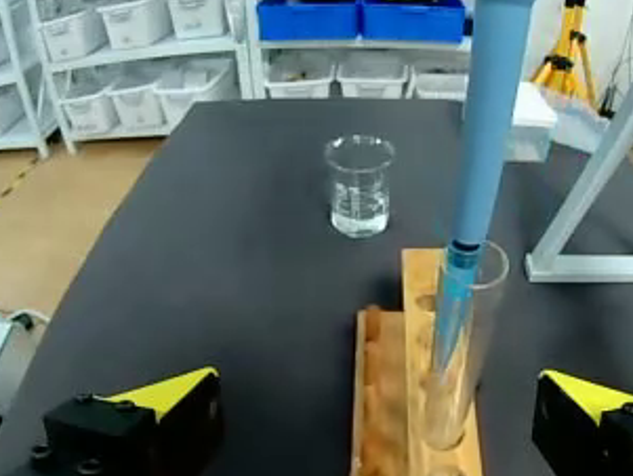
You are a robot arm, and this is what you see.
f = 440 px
* **the surface at (333, 49) rearward offset from the test tube at (453, 363):** 6.2 ft
* **closer one (the surface at (1, 236), the surface at (32, 55)):** The surface at (1, 236)
* **the surface at (32, 55) to the test tube at (453, 363) dist:** 9.4 ft
* **real distance the surface at (413, 89) to the surface at (333, 49):** 1.5 ft
* **nearer to lens (the surface at (215, 220) / the surface at (385, 60)):** The surface at (215, 220)
* **Distance (the surface at (209, 7), the surface at (385, 60)):** 2.9 ft
* **the surface at (209, 7) depth estimate:** 5.7 ft
